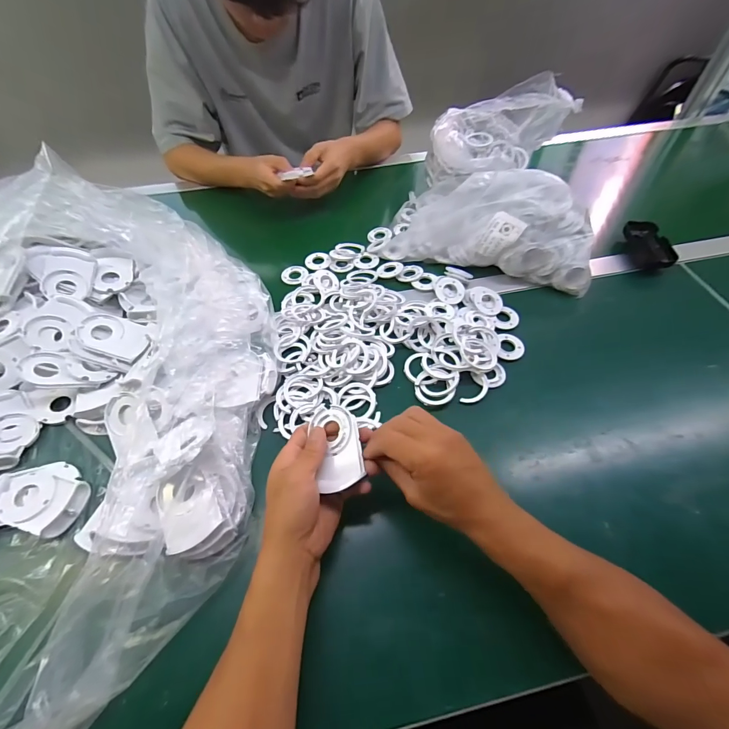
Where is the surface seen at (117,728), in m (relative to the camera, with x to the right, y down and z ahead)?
(-0.208, 0.306, 0.306)

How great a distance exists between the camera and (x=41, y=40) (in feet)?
4.20

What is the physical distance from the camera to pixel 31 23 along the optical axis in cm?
124.4

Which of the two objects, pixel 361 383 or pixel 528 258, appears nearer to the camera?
pixel 361 383

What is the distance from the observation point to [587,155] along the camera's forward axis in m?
1.94

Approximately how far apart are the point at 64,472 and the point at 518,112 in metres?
0.91

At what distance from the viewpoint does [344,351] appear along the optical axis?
48.7 cm

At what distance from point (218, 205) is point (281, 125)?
23.6cm

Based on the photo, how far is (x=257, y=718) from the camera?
255 mm

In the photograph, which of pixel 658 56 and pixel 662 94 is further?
pixel 662 94

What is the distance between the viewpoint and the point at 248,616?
29.2 cm

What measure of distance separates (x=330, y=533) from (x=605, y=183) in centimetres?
223.5

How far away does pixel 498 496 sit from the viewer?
0.986 ft

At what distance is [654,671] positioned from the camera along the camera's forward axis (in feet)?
0.84

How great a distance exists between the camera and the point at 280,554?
1.005 feet

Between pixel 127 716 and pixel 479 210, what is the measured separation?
0.73 m

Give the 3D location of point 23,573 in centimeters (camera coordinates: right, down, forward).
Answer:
(-33.7, 20.7, 36.0)

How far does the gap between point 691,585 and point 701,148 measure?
1454mm

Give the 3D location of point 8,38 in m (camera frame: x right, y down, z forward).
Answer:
(-1.214, -1.113, 1.241)

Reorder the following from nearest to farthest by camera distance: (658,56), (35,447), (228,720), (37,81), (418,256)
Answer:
(228,720), (35,447), (418,256), (37,81), (658,56)

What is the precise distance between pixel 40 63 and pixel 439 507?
202.7 centimetres

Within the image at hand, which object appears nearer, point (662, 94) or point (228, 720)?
point (228, 720)

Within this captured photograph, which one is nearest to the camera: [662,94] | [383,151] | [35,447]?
[35,447]
